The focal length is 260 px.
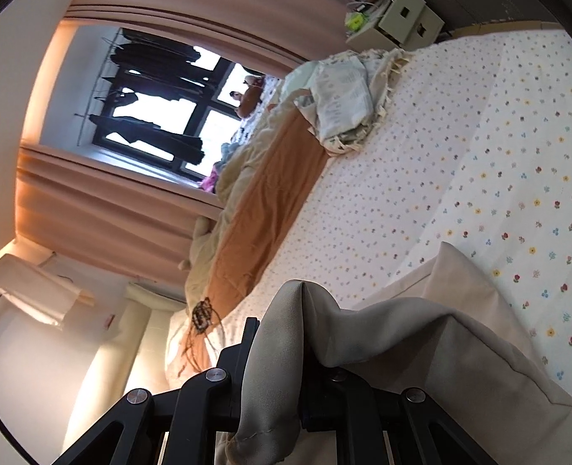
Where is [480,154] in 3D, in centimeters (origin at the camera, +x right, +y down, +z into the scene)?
(24.1, -10.4, 24.1)

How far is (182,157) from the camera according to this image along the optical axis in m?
1.881

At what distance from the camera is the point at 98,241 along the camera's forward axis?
1.578 metres

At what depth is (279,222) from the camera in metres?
0.863

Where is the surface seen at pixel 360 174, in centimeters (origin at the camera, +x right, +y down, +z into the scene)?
(15.6, -12.3, 51.5)

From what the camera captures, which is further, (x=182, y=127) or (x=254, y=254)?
(x=182, y=127)

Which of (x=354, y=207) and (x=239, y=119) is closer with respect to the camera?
(x=354, y=207)

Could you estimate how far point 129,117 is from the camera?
166.9 centimetres

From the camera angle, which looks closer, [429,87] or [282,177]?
[429,87]

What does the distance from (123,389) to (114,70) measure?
7.957 feet

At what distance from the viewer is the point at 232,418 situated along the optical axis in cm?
5.9

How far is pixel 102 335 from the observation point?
136.3 cm

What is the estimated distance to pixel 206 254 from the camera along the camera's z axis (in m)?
1.362

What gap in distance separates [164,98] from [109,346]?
2031 millimetres

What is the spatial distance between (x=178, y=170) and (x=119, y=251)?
3.524ft

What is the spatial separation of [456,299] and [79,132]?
2.772 metres

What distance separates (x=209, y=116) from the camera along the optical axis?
7.428 feet
